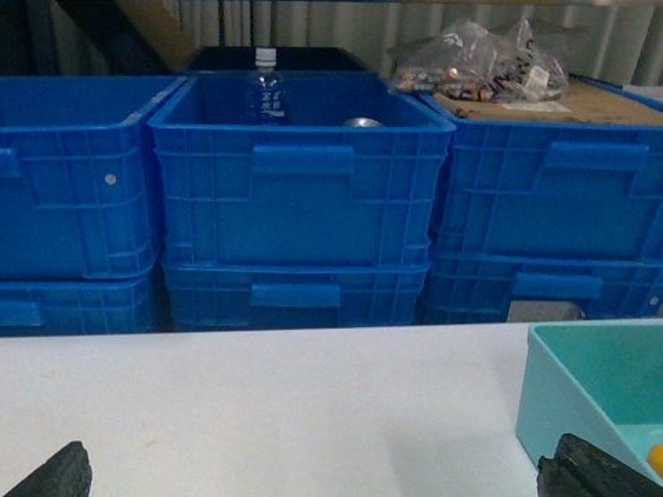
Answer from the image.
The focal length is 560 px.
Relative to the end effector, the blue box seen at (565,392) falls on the right.
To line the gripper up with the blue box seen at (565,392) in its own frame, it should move 19.2 cm to the right and 16.5 cm down.
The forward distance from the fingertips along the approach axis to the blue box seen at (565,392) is 22.8 cm.
